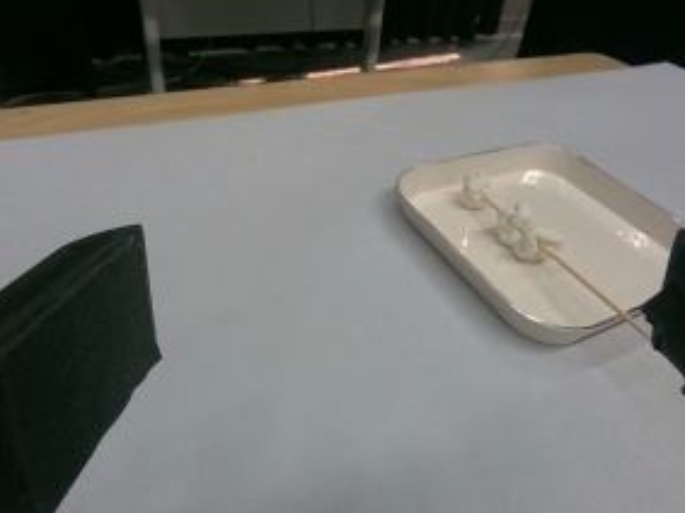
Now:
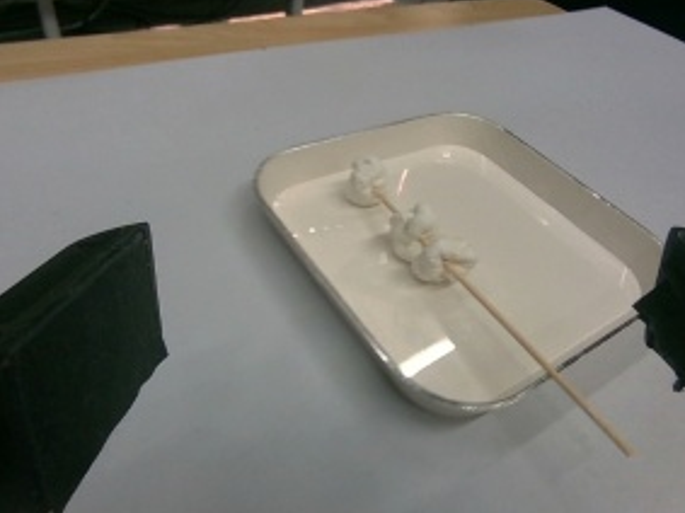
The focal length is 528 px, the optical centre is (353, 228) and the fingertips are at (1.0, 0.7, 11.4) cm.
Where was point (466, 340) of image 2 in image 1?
[556, 299]
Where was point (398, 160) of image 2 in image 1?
[497, 178]
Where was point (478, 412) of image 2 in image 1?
[566, 340]
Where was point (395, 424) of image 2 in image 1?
[507, 346]
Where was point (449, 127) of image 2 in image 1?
[535, 155]
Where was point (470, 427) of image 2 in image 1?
[561, 352]
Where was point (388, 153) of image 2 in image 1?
[490, 172]
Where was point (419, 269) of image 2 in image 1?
[519, 250]
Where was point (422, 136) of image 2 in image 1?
[515, 162]
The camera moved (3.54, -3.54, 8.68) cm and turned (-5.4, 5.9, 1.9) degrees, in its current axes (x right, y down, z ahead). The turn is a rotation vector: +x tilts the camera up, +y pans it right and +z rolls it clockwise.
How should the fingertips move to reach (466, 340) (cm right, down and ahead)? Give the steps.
Same point in image 1: (556, 299)
Lens distortion: small
Without the rotation = (556, 299) rotated by (5.4, -5.9, -1.9) degrees = (496, 242)
Parallax in y = 242 - 340 = -98 px
Pixels from centre = 242 - 228 = 14 px
Depth = (focal length × move down - pixels from centre × move ahead) / parallax = (528 × (-3.54) - 14 × 8.68) / (-98) = (-1869.12 - 121.52) / (-98) = -1990.64 / (-98) = 20.3 cm
Right of the camera = (x - centre x) × depth / focal length = (466 - 353) × 20.3 / 528 = 4.3 cm
Down from the camera = (y - centre y) × depth / focal length = (340 - 228) × 20.3 / 528 = 4.3 cm
Offset = (right, down, depth) - fingertips = (4.3, 4.3, 20.3) - (1.0, 0.7, 11.4) = (3.3, 3.6, 8.9) cm
Would closing now pinch that exact spot? no
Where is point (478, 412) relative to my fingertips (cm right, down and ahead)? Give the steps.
Same point in image 1: (566, 340)
Lens distortion: small
Without the rotation = (566, 340) rotated by (5.4, -5.9, -1.9) degrees = (505, 280)
Parallax in y = 280 - 412 = -132 px
Pixels from centre = 280 - 228 = 52 px
Depth = (focal length × move down - pixels from centre × move ahead) / parallax = (528 × (-3.54) - 52 × 8.68) / (-132) = (-1869.12 - 451.36) / (-132) = -2320.48 / (-132) = 17.6 cm
Right of the camera = (x - centre x) × depth / focal length = (478 - 353) × 17.6 / 528 = 4.2 cm
Down from the camera = (y - centre y) × depth / focal length = (412 - 228) × 17.6 / 528 = 6.1 cm
Offset = (right, down, depth) - fingertips = (4.2, 6.1, 17.6) - (1.0, 0.7, 11.4) = (3.2, 5.4, 6.2) cm
Would closing now pinch that exact spot? no
